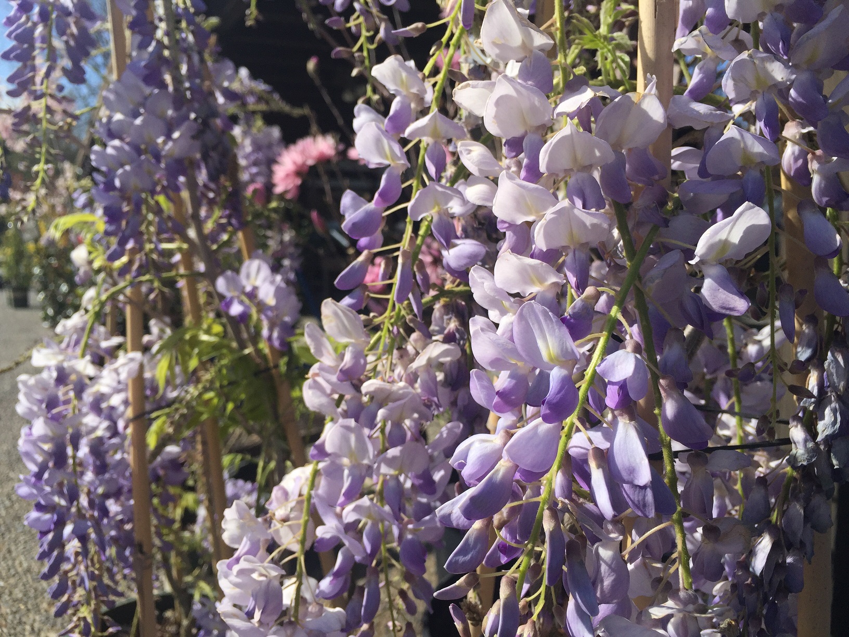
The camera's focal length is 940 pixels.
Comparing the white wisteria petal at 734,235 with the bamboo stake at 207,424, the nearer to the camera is the white wisteria petal.
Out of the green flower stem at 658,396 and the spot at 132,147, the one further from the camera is the spot at 132,147.
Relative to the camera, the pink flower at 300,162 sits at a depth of 798 millimetres.
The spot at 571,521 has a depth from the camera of 275 millimetres.
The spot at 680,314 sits 288 millimetres from the camera.
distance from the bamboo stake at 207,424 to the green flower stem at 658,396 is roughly 330 millimetres
